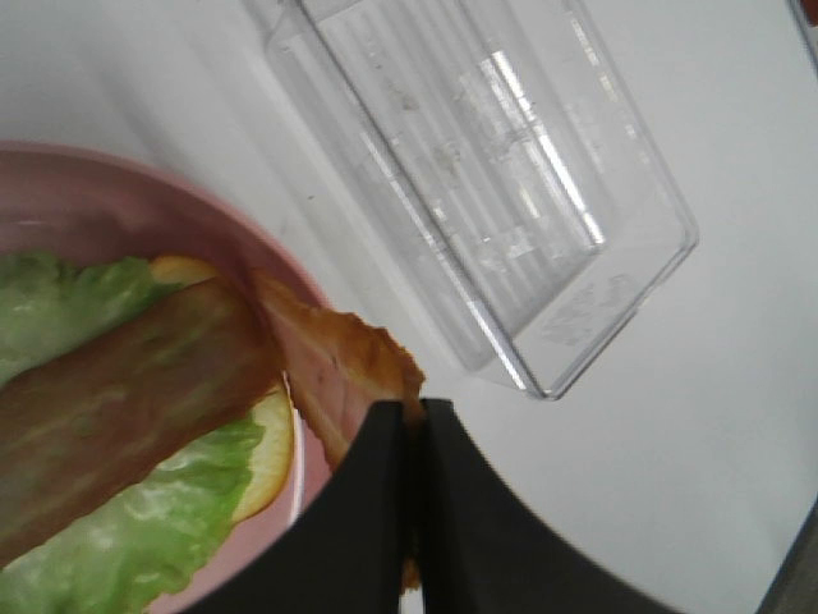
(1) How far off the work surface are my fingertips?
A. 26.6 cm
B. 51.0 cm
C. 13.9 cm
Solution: C.
